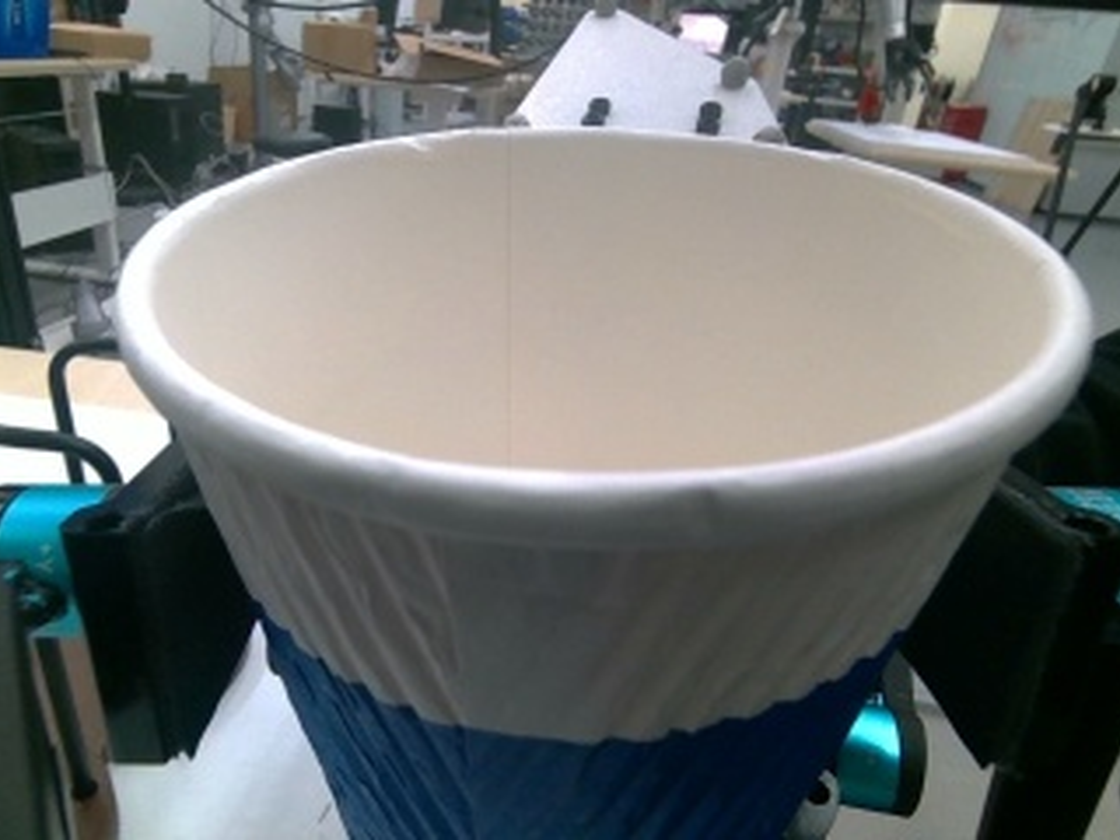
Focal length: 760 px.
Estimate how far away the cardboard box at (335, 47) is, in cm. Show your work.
True span ≈ 23.9 cm
Edge pixels: (302, 47), (376, 47)
Span in the image = 376 − 302 = 74 px
Distance from the camera = focal length × true span / span in the image = 760 × 23.9 / 74 = 245.5 cm
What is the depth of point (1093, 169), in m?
3.253
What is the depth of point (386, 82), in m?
2.297
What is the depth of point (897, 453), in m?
0.044
